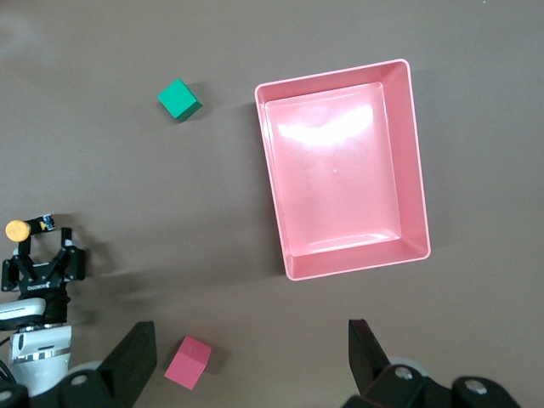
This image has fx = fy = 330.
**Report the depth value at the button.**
0.559 m

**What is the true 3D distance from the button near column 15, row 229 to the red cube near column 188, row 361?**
0.384 m

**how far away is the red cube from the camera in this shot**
0.617 m

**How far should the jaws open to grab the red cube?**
0.063 m

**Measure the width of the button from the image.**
0.041 m

